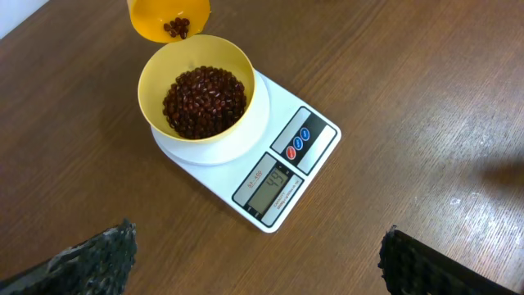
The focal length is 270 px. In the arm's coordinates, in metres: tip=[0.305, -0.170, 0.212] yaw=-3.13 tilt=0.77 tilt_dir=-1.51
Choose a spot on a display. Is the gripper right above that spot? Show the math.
Display: pixel (275, 180)
Going straight down, the gripper lands at: (270, 235)
Gap right in the image ~ 0.006 m
Gap up in the image ~ 0.061 m
Image right, in the arm's axes = (cos(yaw), sin(yaw)) = (cos(-3.13), sin(-3.13)) = (-1.000, -0.012)
Image up, in the arm's axes = (-sin(yaw), cos(yaw)) = (0.012, -1.000)
Move = gap right * image right + gap up * image up = 0.006 * (-1.000, -0.012) + 0.061 * (0.012, -1.000) = (-0.005, -0.061) m
Target = tip + move = (0.305, -0.170) + (-0.005, -0.061) = (0.300, -0.231) m
Length of the move = sqrt((-0.005)**2 + (-0.061)**2) = 0.061 m
Lined up (within 0.02 m)? 0.061 >= 0.02, so no
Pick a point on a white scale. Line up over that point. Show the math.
White scale: pixel (257, 167)
Going straight down, the gripper lands at: (270, 235)
Gap right in the image ~ -0.014 m
Gap up in the image ~ 0.075 m
Image right, in the arm's axes = (cos(yaw), sin(yaw)) = (cos(-3.13), sin(-3.13)) = (-1.000, -0.012)
Image up, in the arm's axes = (-sin(yaw), cos(yaw)) = (0.012, -1.000)
Move = gap right * image right + gap up * image up = -0.014 * (-1.000, -0.012) + 0.075 * (0.012, -1.000) = (0.015, -0.075) m
Target = tip + move = (0.305, -0.170) + (0.015, -0.075) = (0.320, -0.245) m
Length of the move = sqrt(0.015**2 + (-0.075)**2) = 0.076 m
Lined up before the move (within 0.02 m)? 0.076 >= 0.02, so no
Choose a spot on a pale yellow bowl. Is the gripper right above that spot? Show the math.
Pale yellow bowl: pixel (206, 50)
Going straight down, the gripper lands at: (270, 235)
Gap right in the image ~ -0.071 m
Gap up in the image ~ 0.198 m
Image right, in the arm's axes = (cos(yaw), sin(yaw)) = (cos(-3.13), sin(-3.13)) = (-1.000, -0.012)
Image up, in the arm's axes = (-sin(yaw), cos(yaw)) = (0.012, -1.000)
Move = gap right * image right + gap up * image up = -0.071 * (-1.000, -0.012) + 0.198 * (0.012, -1.000) = (0.073, -0.197) m
Target = tip + move = (0.305, -0.170) + (0.073, -0.197) = (0.378, -0.367) m
Length of the move = sqrt(0.073**2 + (-0.197)**2) = 0.210 m
Lined up (within 0.02 m)? 0.210 >= 0.02, so no
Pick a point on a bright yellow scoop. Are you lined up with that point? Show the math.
Bright yellow scoop: pixel (151, 12)
Going straight down, the gripper lands at: (270, 235)
Gap right in the image ~ -0.095 m
Gap up in the image ~ 0.174 m
Image right, in the arm's axes = (cos(yaw), sin(yaw)) = (cos(-3.13), sin(-3.13)) = (-1.000, -0.012)
Image up, in the arm's axes = (-sin(yaw), cos(yaw)) = (0.012, -1.000)
Move = gap right * image right + gap up * image up = -0.095 * (-1.000, -0.012) + 0.174 * (0.012, -1.000) = (0.097, -0.173) m
Target = tip + move = (0.305, -0.170) + (0.097, -0.173) = (0.402, -0.343) m
Length of the move = sqrt(0.097**2 + (-0.173)**2) = 0.198 m
Lined up (within 0.02 m)? 0.198 >= 0.02, so no
